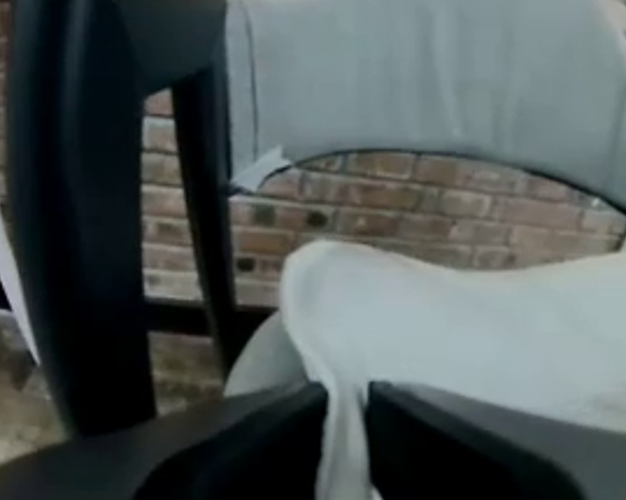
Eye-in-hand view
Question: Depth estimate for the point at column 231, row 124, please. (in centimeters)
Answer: I'd say 18.2 centimetres.

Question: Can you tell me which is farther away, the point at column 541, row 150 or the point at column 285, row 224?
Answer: the point at column 285, row 224

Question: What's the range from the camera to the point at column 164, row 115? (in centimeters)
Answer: 49.9 centimetres or so.

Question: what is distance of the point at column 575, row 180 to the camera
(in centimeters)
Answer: It's roughly 33.7 centimetres from the lens.

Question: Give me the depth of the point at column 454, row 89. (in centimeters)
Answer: Roughly 31.4 centimetres from the viewpoint.

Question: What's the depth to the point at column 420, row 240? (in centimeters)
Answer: Depth: 66.3 centimetres.

